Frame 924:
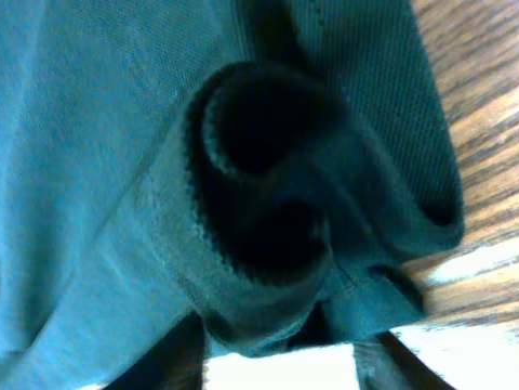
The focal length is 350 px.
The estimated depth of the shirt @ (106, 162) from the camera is 12.2 centimeters.
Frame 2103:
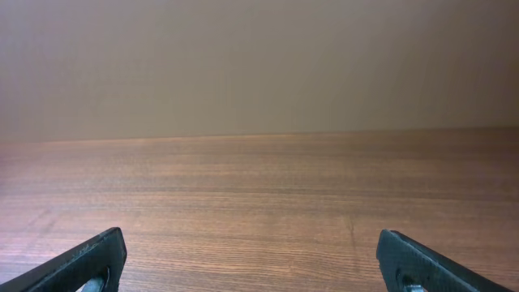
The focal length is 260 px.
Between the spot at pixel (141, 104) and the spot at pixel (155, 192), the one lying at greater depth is the spot at pixel (141, 104).
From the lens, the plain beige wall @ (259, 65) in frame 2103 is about 55.9 centimeters away.
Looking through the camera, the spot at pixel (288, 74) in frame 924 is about 6.4 centimeters away.
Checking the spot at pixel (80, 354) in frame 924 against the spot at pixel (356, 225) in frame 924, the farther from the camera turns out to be the spot at pixel (80, 354) in frame 924.
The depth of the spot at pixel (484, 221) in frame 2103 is 33.1 centimeters.
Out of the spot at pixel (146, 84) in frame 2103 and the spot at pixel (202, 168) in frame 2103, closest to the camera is the spot at pixel (202, 168) in frame 2103.
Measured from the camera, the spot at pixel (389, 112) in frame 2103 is 57.4 centimeters away.
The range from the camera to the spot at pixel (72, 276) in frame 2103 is 6.7 centimeters.
